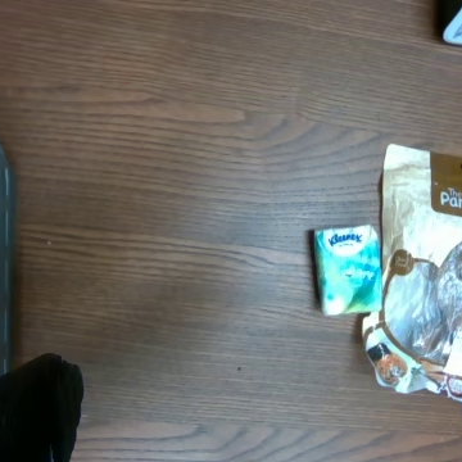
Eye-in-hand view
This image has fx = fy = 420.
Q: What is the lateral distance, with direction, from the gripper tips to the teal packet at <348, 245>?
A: right: 6.8 centimetres
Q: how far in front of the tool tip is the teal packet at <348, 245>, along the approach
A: around 24.8 centimetres
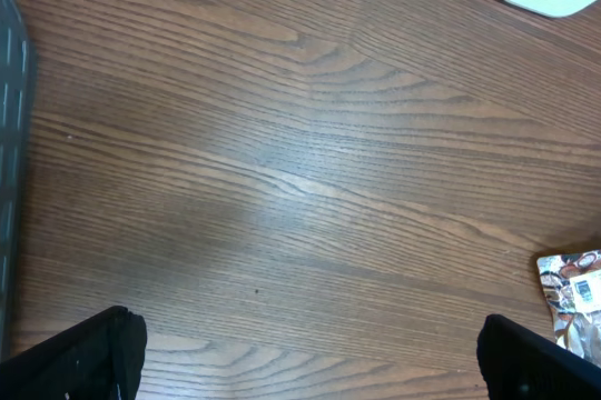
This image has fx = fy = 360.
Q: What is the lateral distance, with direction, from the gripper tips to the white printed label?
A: right: 30.5 centimetres
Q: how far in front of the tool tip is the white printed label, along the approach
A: around 23.0 centimetres
